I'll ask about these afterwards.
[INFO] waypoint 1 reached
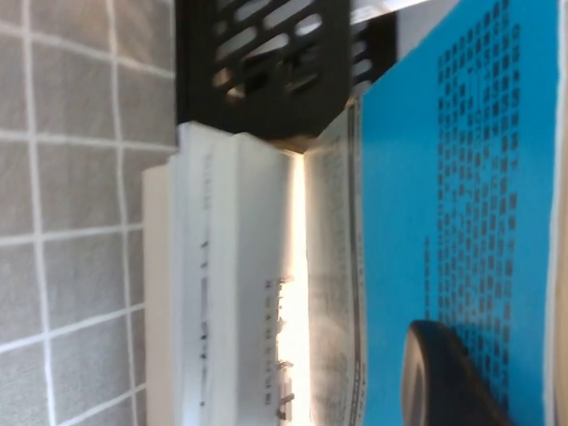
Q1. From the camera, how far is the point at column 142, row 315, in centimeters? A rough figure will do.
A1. 29 cm

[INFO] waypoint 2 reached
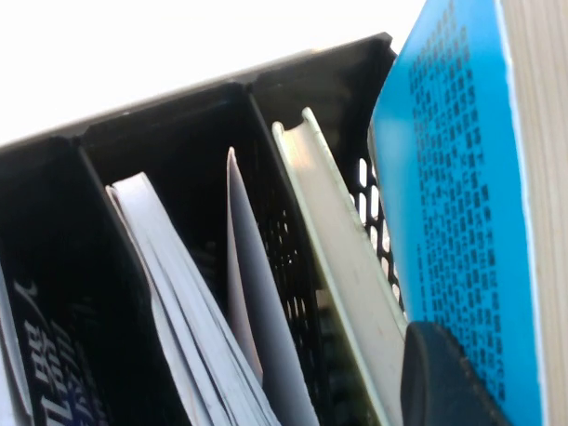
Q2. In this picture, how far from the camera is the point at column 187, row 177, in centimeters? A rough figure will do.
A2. 28 cm

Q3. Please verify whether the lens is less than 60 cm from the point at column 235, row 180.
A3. yes

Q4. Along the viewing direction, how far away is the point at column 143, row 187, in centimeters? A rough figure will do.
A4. 23 cm

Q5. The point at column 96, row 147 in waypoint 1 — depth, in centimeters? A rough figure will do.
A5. 27 cm

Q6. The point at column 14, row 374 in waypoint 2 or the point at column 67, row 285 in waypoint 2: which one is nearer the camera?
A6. the point at column 14, row 374 in waypoint 2

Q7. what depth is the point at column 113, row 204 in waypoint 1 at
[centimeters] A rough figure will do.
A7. 27 cm

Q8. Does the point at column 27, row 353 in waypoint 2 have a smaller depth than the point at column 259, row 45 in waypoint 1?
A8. yes

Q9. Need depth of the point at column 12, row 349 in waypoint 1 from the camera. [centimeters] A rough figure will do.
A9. 23 cm

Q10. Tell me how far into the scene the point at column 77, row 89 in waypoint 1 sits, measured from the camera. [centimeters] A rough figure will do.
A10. 27 cm

